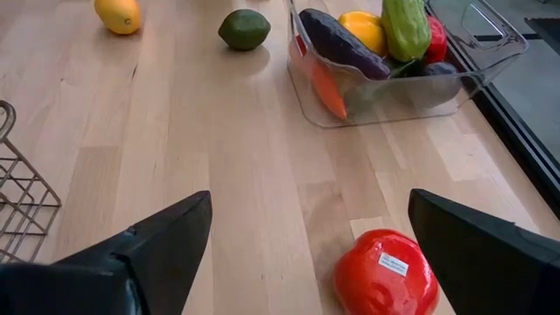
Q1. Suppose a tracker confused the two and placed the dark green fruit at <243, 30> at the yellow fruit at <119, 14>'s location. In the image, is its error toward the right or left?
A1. left

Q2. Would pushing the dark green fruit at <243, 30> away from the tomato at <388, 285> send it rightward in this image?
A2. no

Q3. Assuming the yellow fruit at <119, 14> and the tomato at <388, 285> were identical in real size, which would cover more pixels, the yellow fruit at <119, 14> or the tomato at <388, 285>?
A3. the tomato

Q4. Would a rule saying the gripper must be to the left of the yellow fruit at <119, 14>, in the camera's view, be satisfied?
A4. no

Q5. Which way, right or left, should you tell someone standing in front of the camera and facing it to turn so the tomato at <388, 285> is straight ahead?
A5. left

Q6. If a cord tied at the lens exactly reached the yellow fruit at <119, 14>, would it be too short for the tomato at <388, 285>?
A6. no

